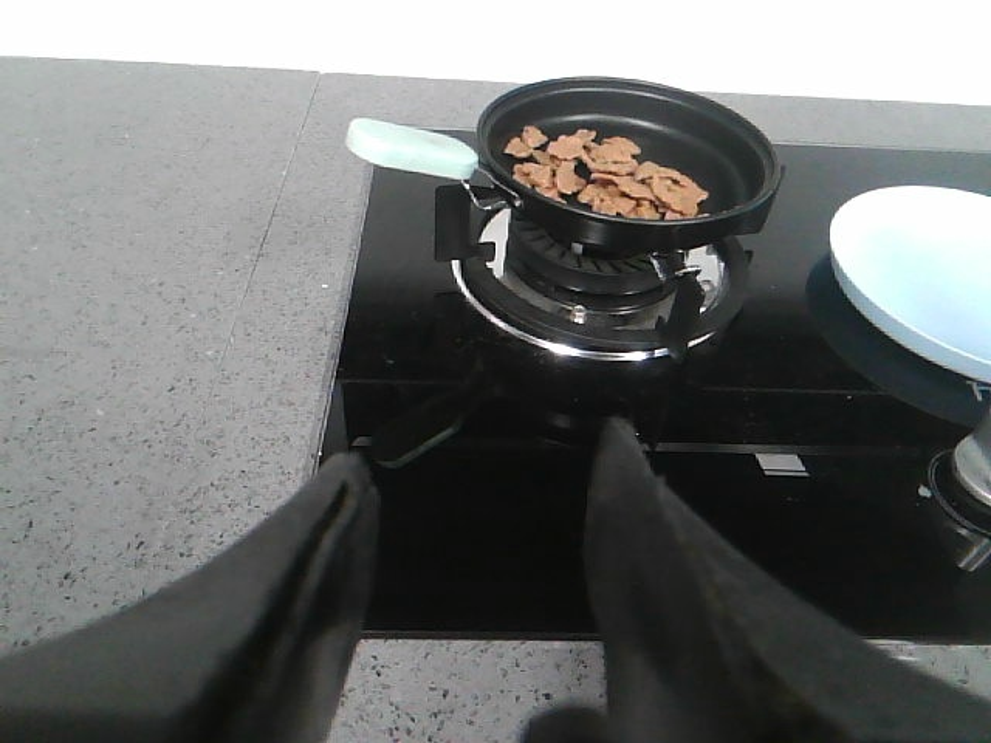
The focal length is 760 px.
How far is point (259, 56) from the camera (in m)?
0.665
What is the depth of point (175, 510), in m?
0.335
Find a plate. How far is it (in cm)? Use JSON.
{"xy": [909, 246], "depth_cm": 51.3}
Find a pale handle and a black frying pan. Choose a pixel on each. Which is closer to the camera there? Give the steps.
Pale handle: pixel (390, 146), depth ≈ 34.0 cm
Black frying pan: pixel (683, 130), depth ≈ 46.4 cm
Depths: 34.0 < 46.4
Answer: pale handle
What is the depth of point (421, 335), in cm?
42.4
